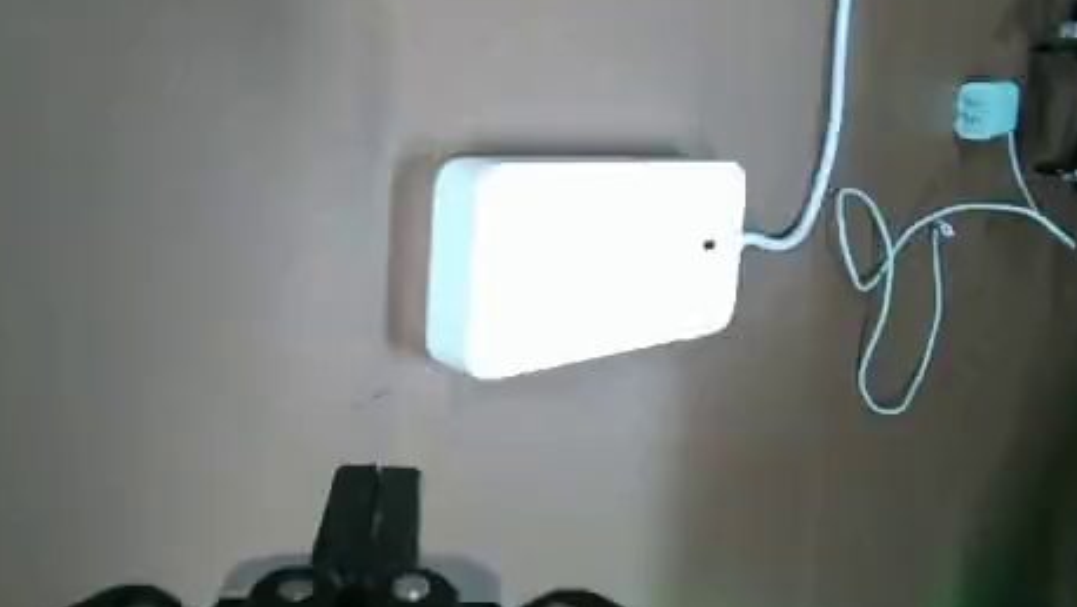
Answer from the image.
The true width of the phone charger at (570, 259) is 8.7 centimetres.
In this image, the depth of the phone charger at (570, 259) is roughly 38.3 centimetres.
